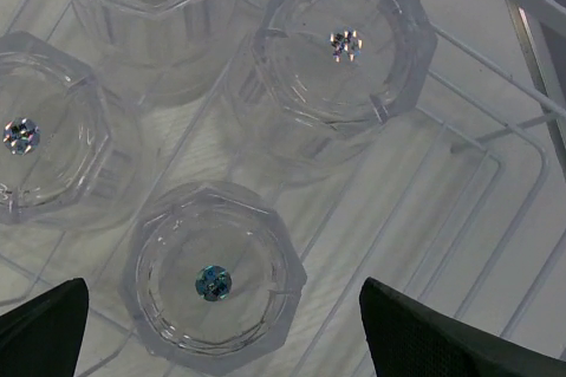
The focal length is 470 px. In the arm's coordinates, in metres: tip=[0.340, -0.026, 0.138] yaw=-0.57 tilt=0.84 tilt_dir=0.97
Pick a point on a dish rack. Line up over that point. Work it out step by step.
Dish rack: at (455, 212)
Going straight down, the gripper lands at: (219, 264)
Gap right in the image: about 0.148 m
Gap up in the image: about 0.016 m
Image right, in the arm's axes = (cos(yaw), sin(yaw)) = (cos(-0.57), sin(-0.57)) = (0.842, -0.540)
Image up, in the arm's axes = (-sin(yaw), cos(yaw)) = (0.540, 0.842)
Move = gap right * image right + gap up * image up = 0.148 * (0.842, -0.540) + 0.016 * (0.540, 0.842) = (0.133, -0.066) m
Target = tip + move = (0.340, -0.026) + (0.133, -0.066) = (0.473, -0.092) m
Distance to move = sqrt(0.133^2 + (-0.066)^2) = 0.148 m
Lined up before moving (within 0.02 m)? 0.148 >= 0.02, so no
